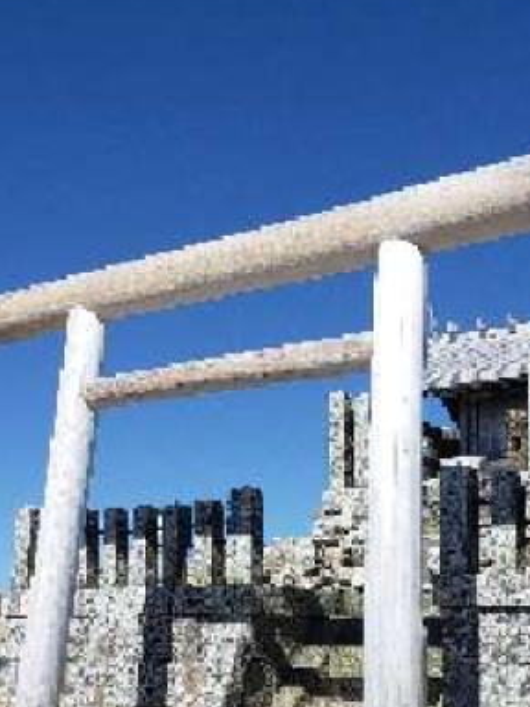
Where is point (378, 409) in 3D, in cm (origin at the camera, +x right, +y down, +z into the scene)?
(94, 47, 951)

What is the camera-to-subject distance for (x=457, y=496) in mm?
10694

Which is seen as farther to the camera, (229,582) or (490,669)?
(229,582)

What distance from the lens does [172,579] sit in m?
12.5

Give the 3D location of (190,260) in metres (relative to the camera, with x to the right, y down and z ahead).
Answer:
(-0.75, -0.92, 11.60)

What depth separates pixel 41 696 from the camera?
438 inches

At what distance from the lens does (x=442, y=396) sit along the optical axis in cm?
2566

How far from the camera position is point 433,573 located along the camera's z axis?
1139 cm

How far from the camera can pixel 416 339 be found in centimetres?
966

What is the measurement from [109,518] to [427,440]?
13.9 m

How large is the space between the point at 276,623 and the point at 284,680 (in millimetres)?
616

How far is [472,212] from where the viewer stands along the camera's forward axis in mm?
9583

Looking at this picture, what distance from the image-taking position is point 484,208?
9.51 metres

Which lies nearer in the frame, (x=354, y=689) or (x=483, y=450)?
(x=354, y=689)

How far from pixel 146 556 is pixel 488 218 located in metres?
5.72

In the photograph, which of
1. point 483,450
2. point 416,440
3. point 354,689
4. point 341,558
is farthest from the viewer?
point 483,450

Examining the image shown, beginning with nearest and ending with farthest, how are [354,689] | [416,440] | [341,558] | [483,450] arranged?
[416,440]
[354,689]
[341,558]
[483,450]

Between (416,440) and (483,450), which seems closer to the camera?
(416,440)

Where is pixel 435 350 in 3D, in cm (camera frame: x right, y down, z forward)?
(406, -4, 2731)

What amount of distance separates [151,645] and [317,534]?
7455 mm

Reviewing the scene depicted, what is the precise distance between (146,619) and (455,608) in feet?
11.9

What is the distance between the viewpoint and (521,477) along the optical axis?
34.9ft

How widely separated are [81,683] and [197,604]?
1784 millimetres
